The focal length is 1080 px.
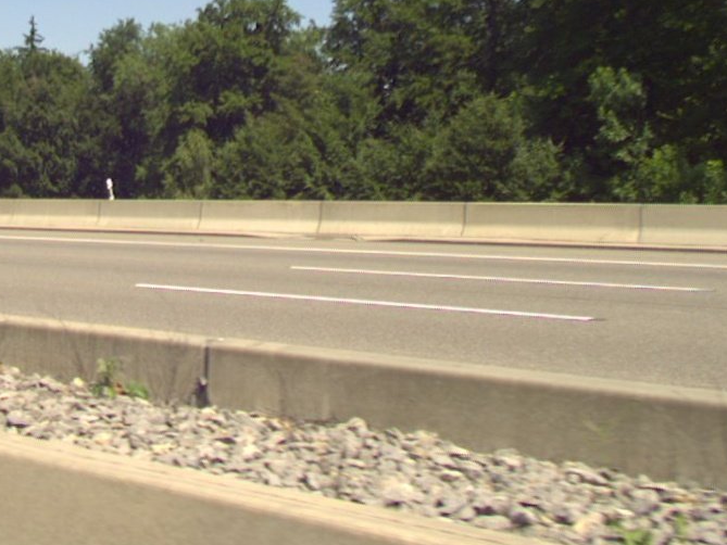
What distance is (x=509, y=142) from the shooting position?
52.7 metres

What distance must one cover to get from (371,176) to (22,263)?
4402 centimetres

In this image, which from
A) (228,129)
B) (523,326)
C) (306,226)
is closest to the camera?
(523,326)

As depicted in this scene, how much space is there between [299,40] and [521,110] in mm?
16932

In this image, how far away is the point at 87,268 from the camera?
1720 centimetres

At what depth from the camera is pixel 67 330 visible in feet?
33.2

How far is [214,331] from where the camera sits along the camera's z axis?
1044 cm

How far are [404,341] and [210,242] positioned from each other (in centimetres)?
1480

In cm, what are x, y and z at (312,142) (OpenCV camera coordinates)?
(-294, -738, 6478)

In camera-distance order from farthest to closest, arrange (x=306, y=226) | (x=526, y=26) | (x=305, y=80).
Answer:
(x=305, y=80)
(x=526, y=26)
(x=306, y=226)

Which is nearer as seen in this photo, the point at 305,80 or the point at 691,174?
the point at 691,174

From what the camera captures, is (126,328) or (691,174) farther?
(691,174)

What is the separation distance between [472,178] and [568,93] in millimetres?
6620

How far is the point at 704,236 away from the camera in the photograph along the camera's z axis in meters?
22.6

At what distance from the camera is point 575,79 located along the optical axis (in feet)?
180

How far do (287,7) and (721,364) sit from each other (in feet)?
203

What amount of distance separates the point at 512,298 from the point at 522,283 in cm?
183

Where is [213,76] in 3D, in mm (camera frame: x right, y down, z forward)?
(-9220, -12002, 68278)

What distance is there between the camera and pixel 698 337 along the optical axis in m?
10.6

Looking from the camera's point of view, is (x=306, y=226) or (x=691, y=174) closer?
(x=306, y=226)

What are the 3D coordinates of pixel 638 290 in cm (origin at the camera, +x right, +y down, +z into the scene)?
(324, 18, 1468)

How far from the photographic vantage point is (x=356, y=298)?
43.5ft

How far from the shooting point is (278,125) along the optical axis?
6657 centimetres
